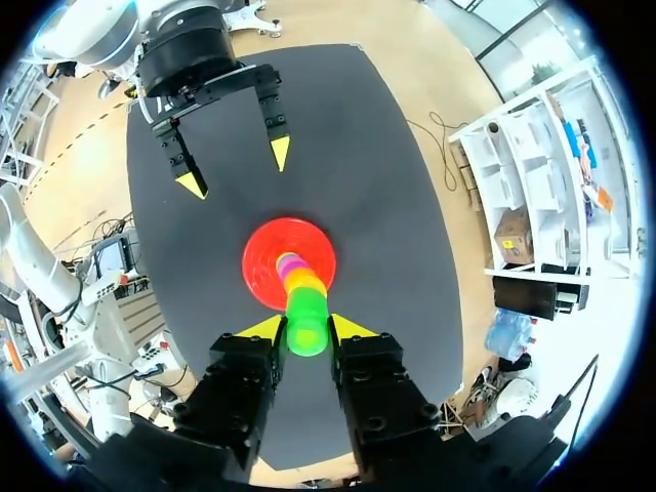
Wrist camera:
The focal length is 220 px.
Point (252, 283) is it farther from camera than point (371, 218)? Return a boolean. false
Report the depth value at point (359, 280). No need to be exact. about 43 centimeters
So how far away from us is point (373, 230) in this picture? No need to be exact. about 43 centimeters
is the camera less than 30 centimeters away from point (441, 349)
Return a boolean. false
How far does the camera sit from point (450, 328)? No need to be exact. about 47 centimeters
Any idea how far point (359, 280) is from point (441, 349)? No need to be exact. about 34 centimeters
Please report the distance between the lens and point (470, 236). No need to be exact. about 132 centimeters
